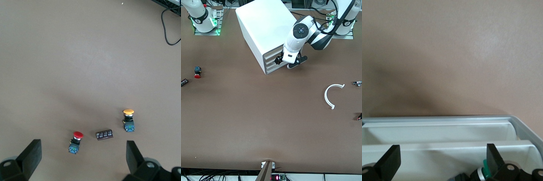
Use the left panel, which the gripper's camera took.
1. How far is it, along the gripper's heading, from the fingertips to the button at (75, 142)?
0.372 m from the fingertips.
